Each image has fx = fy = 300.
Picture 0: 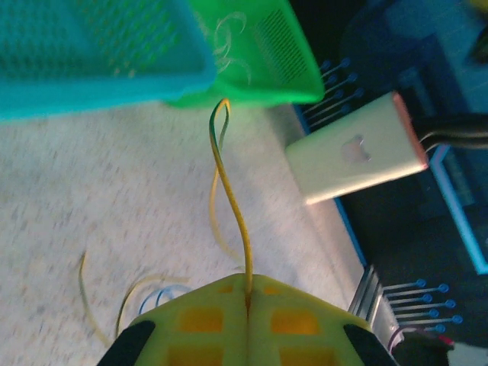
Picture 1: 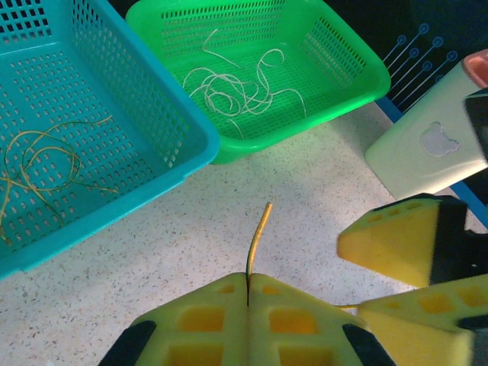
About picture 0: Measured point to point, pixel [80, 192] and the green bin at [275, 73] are 45.6 cm apart.
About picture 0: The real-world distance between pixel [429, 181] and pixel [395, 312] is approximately 32.6 cm.
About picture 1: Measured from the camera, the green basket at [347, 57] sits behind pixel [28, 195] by 21.0 cm.
